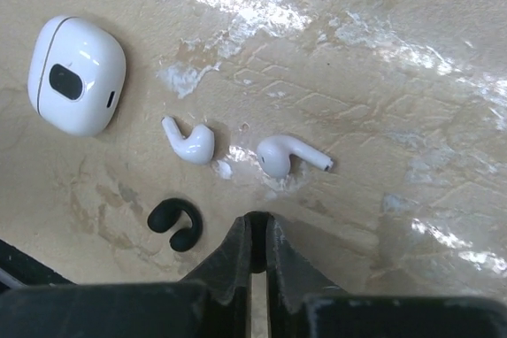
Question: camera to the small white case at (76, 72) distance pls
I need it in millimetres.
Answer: 155

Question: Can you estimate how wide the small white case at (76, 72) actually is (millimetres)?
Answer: 44

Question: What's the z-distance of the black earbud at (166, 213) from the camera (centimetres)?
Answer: 17.1

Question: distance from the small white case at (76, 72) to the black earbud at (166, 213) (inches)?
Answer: 3.0

